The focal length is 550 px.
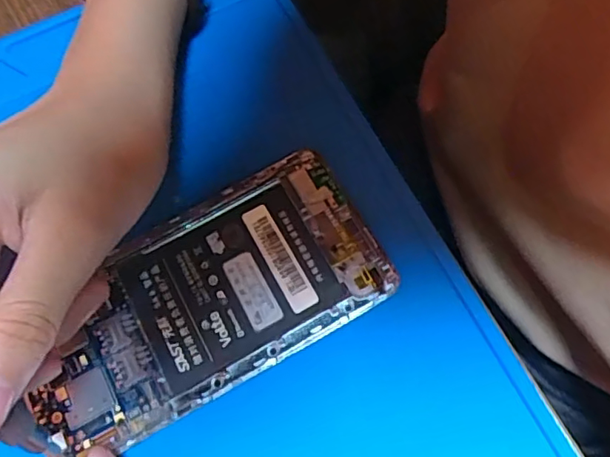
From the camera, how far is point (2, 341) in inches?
5.51

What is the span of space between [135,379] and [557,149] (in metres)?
0.24

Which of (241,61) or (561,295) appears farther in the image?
(561,295)

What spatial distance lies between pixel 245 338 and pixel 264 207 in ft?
0.17

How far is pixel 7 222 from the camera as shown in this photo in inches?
5.94

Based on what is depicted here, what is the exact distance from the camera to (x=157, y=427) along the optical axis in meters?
0.20

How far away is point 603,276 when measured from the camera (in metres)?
0.31

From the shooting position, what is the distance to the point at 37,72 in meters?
0.26

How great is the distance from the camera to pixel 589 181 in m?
0.29

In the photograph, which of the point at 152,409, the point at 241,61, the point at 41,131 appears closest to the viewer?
the point at 41,131

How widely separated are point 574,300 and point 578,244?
38mm

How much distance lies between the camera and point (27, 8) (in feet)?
0.89

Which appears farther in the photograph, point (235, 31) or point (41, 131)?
point (235, 31)

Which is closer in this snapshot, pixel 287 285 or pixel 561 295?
pixel 287 285

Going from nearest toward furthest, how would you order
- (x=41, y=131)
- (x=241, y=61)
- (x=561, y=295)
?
(x=41, y=131) → (x=241, y=61) → (x=561, y=295)

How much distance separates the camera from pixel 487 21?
0.956 feet

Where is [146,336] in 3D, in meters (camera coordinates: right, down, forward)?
(-0.059, 0.041, 0.207)

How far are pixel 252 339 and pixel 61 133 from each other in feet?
0.32

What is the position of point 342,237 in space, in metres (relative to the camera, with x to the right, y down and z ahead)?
(0.015, 0.003, 0.216)

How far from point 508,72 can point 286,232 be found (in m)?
0.17

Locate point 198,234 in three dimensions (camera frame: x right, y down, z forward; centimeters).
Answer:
(-4.3, 0.2, 22.1)

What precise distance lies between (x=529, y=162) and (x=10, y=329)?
11.28 inches

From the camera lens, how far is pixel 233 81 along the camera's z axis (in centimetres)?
25.3
